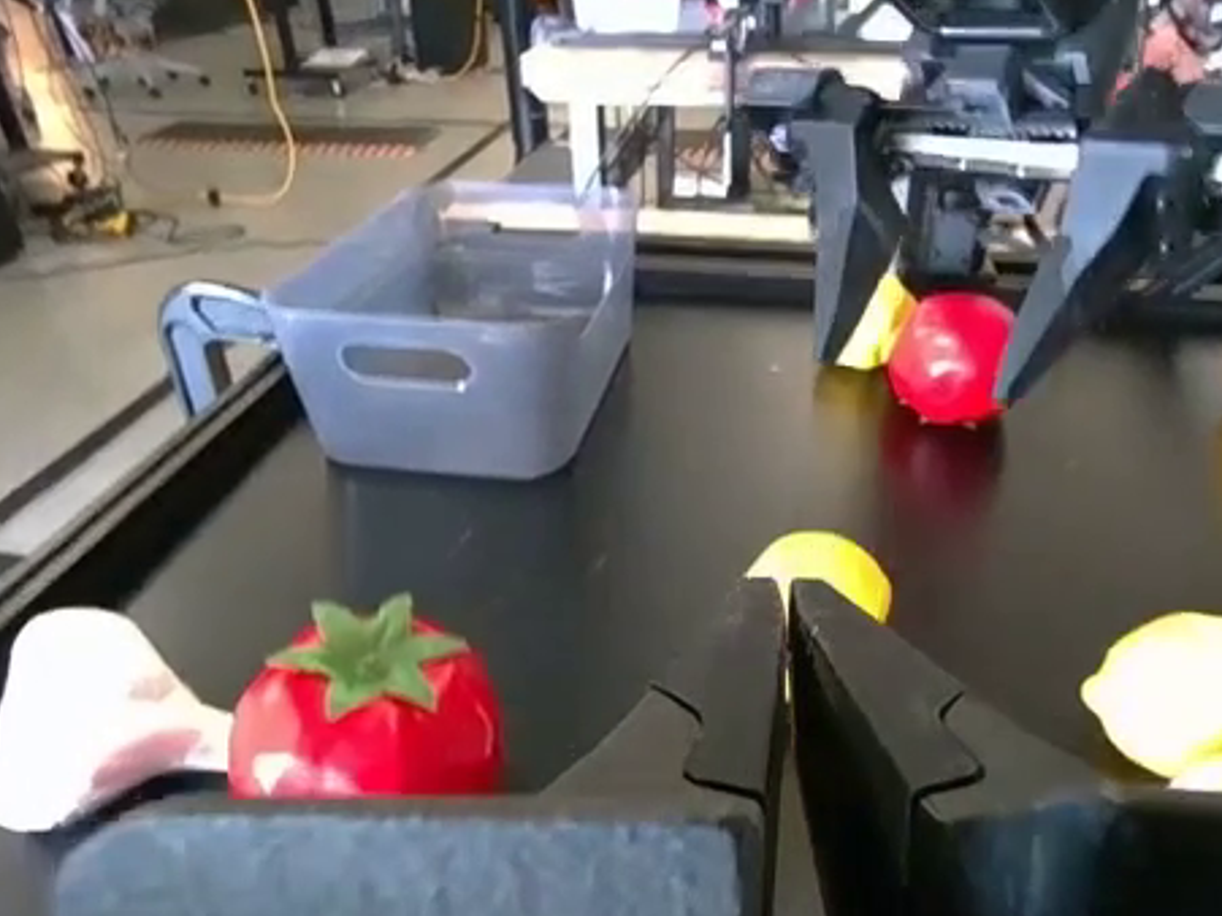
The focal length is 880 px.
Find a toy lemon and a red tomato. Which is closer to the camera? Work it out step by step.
Toy lemon: pixel (1207, 689), depth ≈ 25.0 cm
Red tomato: pixel (369, 705), depth ≈ 21.5 cm
Depths: 21.5 < 25.0
Closer: red tomato
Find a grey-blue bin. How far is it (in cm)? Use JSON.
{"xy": [448, 326], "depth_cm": 35.6}
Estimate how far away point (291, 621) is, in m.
0.323
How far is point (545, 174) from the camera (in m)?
2.062
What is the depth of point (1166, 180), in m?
0.233
